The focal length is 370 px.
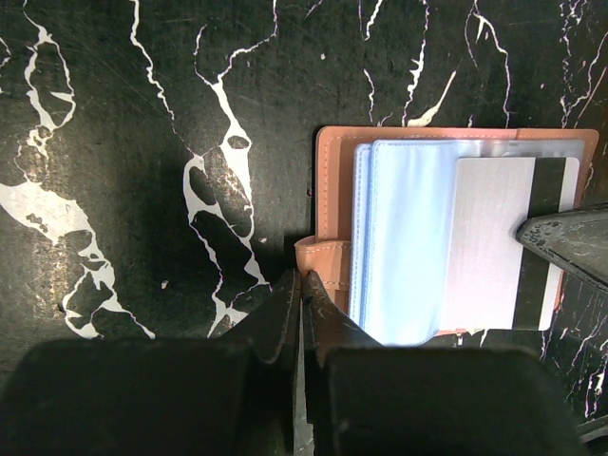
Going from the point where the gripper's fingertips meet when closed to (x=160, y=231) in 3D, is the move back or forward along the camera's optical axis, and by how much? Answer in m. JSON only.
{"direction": "back", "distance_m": 0.022}

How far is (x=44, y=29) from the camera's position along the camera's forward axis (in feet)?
0.33

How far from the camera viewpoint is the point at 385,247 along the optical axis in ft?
0.49

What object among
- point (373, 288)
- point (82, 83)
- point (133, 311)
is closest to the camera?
point (82, 83)

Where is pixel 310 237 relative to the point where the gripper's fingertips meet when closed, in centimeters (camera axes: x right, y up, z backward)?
(0.4, 1.7, 0.0)

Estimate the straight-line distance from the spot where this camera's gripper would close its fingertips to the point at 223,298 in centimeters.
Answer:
3.1

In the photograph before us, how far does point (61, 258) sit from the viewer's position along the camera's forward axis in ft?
0.39

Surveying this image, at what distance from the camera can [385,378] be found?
3.2 cm

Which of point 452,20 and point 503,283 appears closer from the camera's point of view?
point 452,20

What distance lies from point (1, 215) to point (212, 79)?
0.248 ft

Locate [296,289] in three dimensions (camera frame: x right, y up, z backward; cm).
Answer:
(-0.3, -2.0, -12.7)

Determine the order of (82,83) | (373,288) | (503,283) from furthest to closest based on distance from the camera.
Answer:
(503,283)
(373,288)
(82,83)

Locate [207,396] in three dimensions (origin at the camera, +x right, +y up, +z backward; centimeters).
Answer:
(-0.8, -1.4, -3.1)

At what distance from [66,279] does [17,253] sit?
0.052ft

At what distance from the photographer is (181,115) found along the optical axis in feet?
0.39

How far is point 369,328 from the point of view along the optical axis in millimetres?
155

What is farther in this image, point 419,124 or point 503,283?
point 503,283

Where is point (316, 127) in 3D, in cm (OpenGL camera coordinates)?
(0.4, 3.9, -13.9)

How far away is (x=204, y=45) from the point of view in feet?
0.38

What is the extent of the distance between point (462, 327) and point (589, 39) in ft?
0.51

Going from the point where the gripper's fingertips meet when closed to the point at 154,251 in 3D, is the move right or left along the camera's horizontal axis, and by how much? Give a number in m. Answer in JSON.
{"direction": "left", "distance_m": 0.050}

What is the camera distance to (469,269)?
172 millimetres

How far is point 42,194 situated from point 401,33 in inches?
5.40

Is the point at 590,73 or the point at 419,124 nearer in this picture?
the point at 419,124

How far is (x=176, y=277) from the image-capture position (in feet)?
0.44

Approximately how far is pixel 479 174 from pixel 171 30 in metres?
0.13

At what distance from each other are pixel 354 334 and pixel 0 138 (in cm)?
11.1
